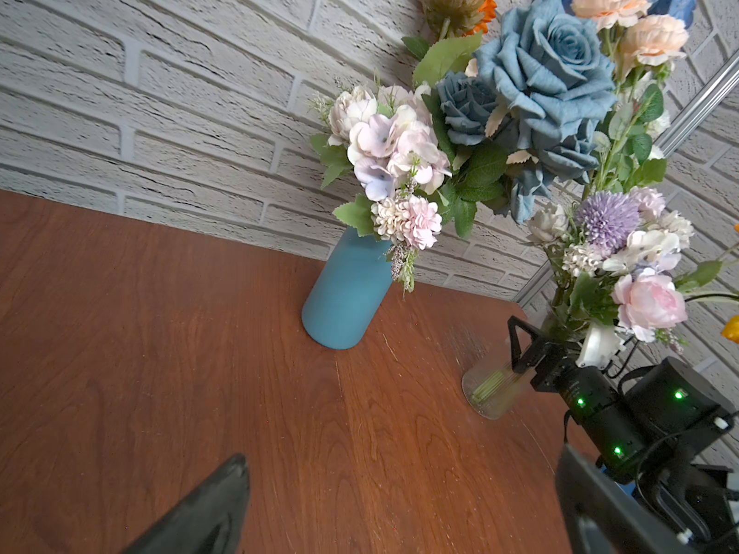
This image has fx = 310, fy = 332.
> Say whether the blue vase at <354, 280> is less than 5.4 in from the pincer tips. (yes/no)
no
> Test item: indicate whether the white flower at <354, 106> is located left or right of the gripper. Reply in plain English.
Left, no doubt.
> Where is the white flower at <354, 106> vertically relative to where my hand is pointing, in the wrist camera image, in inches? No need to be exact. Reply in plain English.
Should be 4 in up.
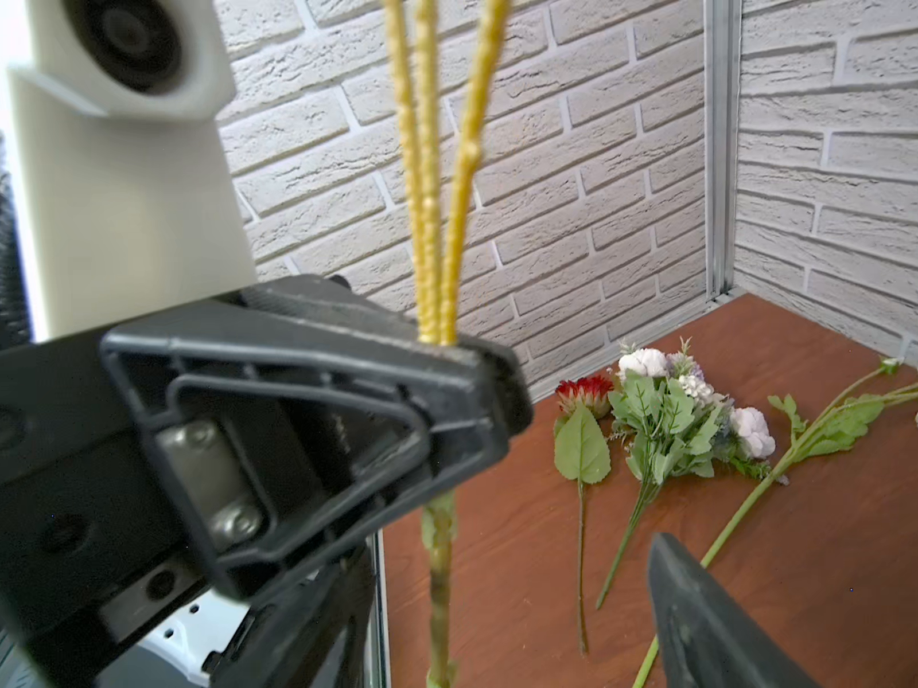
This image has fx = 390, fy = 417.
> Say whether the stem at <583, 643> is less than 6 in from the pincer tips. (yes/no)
no
